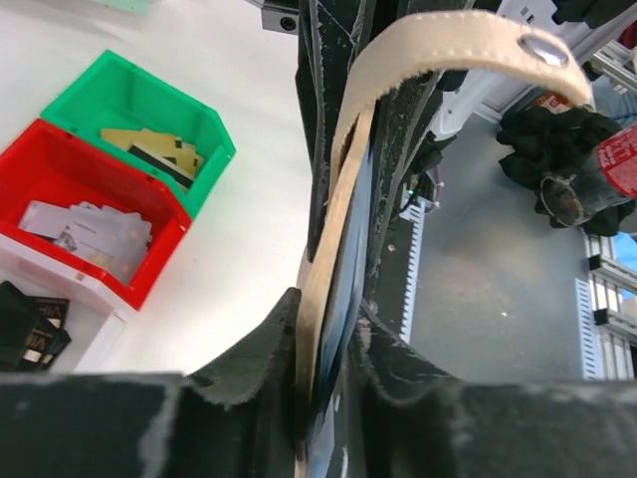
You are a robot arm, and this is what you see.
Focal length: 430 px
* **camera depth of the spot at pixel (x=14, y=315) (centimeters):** 41.6
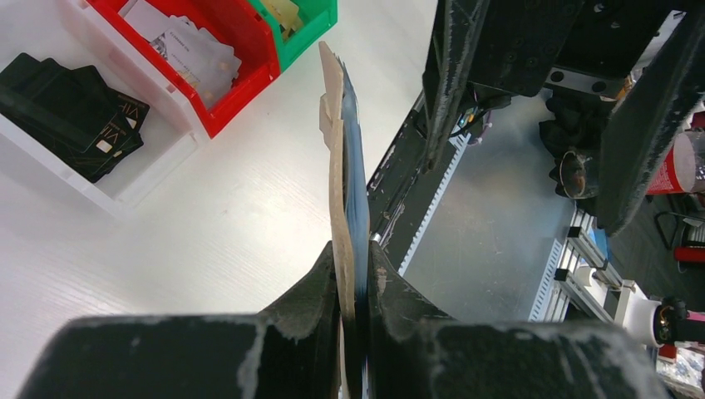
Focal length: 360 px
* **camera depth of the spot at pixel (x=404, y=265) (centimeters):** 56.4
